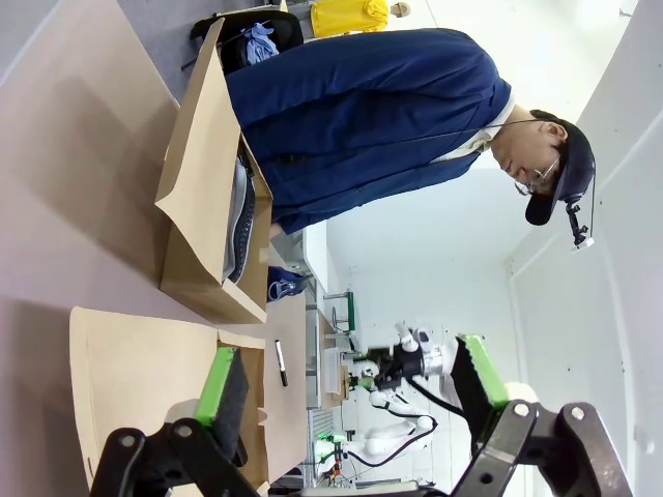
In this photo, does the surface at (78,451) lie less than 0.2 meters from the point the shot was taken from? no
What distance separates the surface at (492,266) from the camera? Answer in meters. About 3.979 meters from the camera.
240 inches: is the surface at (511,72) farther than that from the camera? no
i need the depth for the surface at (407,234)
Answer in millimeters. Looks like 3722 millimeters.
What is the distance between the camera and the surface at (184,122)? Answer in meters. Looks like 0.297 meters.
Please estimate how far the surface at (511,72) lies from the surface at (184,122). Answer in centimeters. Around 304.3 centimeters, point to point.
